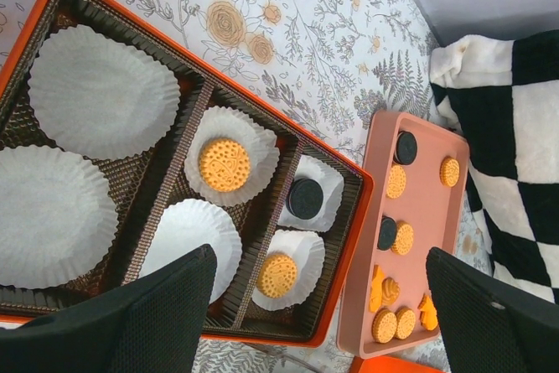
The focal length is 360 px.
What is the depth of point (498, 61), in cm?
51.5
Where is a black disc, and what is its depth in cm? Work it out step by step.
Location: (388, 226)
Edge pixels: (385, 250), (390, 218)
Apparent size = √((390 - 385)² + (250 - 218)²) = 32 px
Physical size ≈ 4.5 cm
Depth = focal length · physical size / apparent size = 360 · 4.5 / 32 = 50.6 cm
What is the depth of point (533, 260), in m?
0.69
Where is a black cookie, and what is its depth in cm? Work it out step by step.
Location: (303, 203)
Edge pixels: (300, 218), (310, 180)
Apparent size = √((310 - 300)² + (218 - 180)²) = 39 px
Physical size ≈ 4.4 cm
Depth = focal length · physical size / apparent size = 360 · 4.4 / 39 = 40.6 cm
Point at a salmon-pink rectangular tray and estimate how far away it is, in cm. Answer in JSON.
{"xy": [430, 203], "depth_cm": 58.3}
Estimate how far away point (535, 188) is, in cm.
55.2
